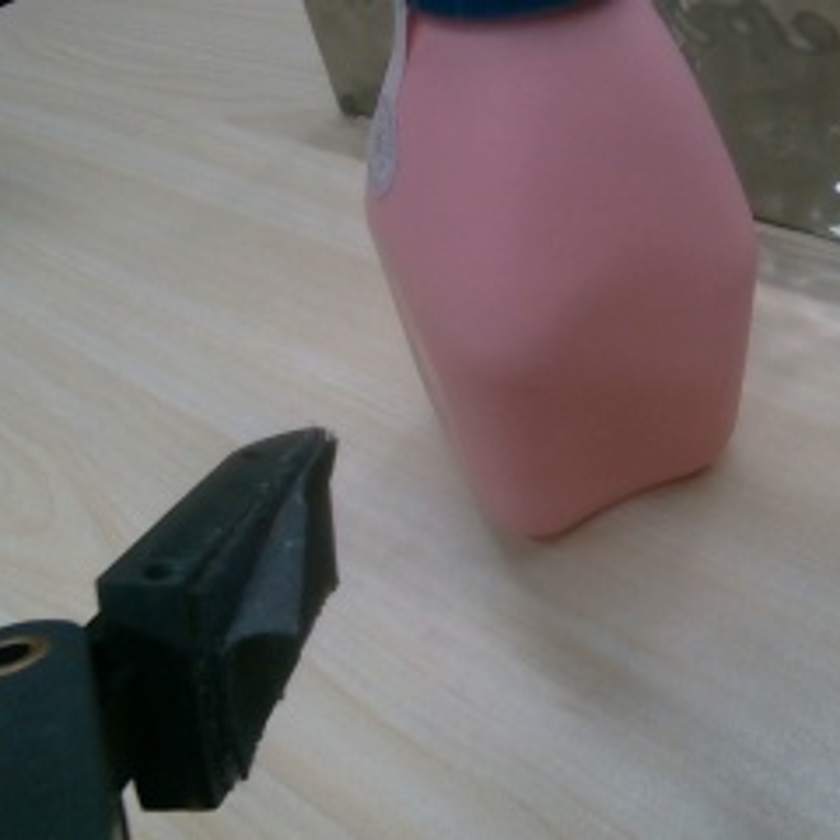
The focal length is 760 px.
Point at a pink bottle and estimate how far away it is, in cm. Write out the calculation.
Position in the image: (565, 232)
Endpoints: (398, 296), (735, 179)
Span in pixels = sqrt((735 - 398)**2 + (296 - 179)**2) = 357 px
Physical span ~ 6.4 cm
Depth = focal length * physical span / span in pixels = 760 * 6.4 / 357 = 13.6 cm
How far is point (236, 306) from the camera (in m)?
0.26
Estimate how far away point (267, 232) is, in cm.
28.5
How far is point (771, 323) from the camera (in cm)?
22.1
